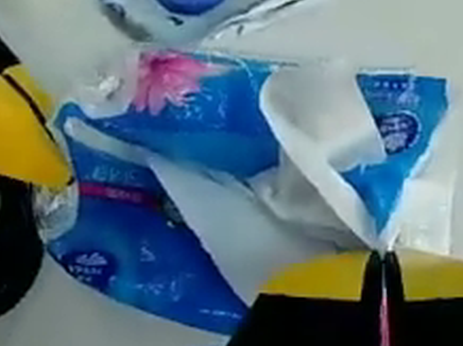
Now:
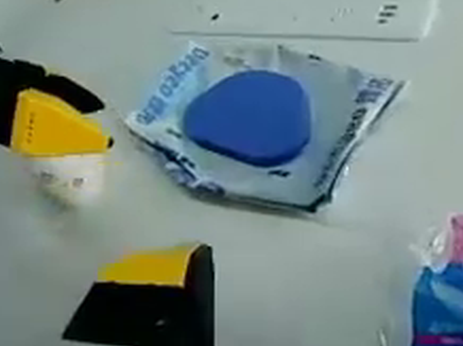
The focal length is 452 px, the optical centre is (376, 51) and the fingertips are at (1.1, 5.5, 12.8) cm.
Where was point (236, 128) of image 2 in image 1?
out of view
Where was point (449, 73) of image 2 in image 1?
[378, 4]
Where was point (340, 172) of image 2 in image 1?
[212, 37]
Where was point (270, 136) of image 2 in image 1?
out of view
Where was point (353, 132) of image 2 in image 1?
[249, 10]
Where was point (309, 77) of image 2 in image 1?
out of view
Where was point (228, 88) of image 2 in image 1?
out of view
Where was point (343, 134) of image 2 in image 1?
[242, 8]
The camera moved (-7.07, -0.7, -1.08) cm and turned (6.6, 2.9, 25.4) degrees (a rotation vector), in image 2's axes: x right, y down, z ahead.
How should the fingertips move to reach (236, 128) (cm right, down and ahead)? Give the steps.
In image 1: out of view, so can't triangulate
Depth ≈ 30.3 cm
Right of the camera ≈ -9.8 cm
Down from the camera ≈ 5.4 cm
From the fingertips = (right, down, depth) − fingertips = (-9.8, 5.4, 30.3) − (1.1, 5.5, 12.8) = (-10.9, -0.1, 17.5) cm
Would closing now pinch that exact spot? no
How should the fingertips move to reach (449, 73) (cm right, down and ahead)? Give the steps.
In image 1: (378, 4)
Lens distortion: small
Without the rotation = (378, 4) rotated by (-6.6, -2.9, -25.4) degrees = (347, 63)
Disparity in x = 347 − 449 = -102 px
Pixels from centre = 347 − 376 = -29 px
Depth = (focal length × move right − pixels from centre × move ahead) ÷ disparity = (452 × (-7.07) − (-29) × (-1.08)) ÷ (-102) = (-3195.64 − 31.32) ÷ (-102) = -3226.96 ÷ (-102) = 31.6 cm
Right of the camera = (x − centre x) × depth ÷ focal length = (449 − 376) × 31.6 ÷ 452 = 5.1 cm
Down from the camera = (y − centre y) × depth ÷ focal length = (73 − 51) × 31.6 ÷ 452 = 1.5 cm
From the fingertips = (right, down, depth) − fingertips = (5.1, 1.5, 31.6) − (1.1, 5.5, 12.8) = (4.0, -4.0, 18.8) cm
Would closing now pinch that exact spot? no
